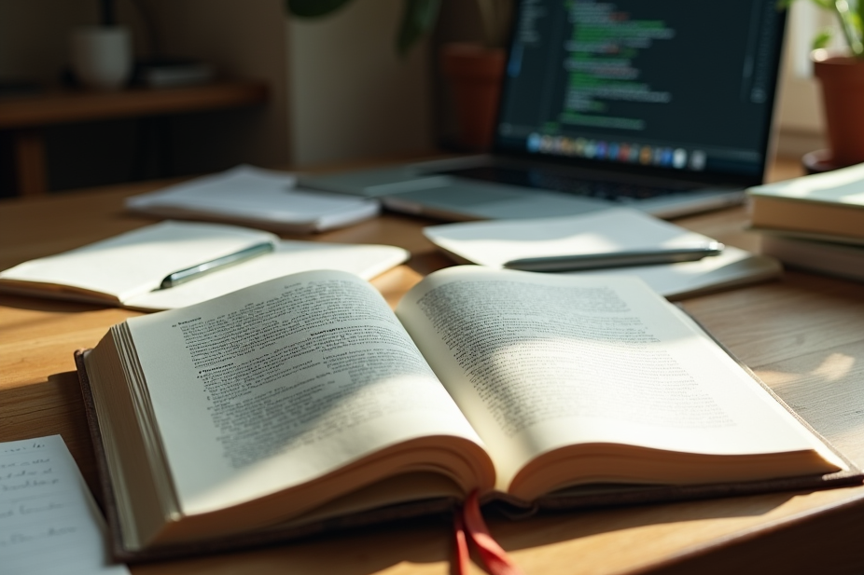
Query: Given the laptop keyboard at (564,183) and the open book at (421,404), return the one closer to the camera.
Result: The open book.
Query: How long is the open book at (421,404), in meters?
Result: 0.315 meters.
Query: How long is the ballpoint pen at (614,260) from one end to the other, in meters?
Result: 0.126 meters.
Query: What's farther from the viewpoint: the ballpoint pen at (614,260) or the laptop at (620,80)?
Result: The laptop.
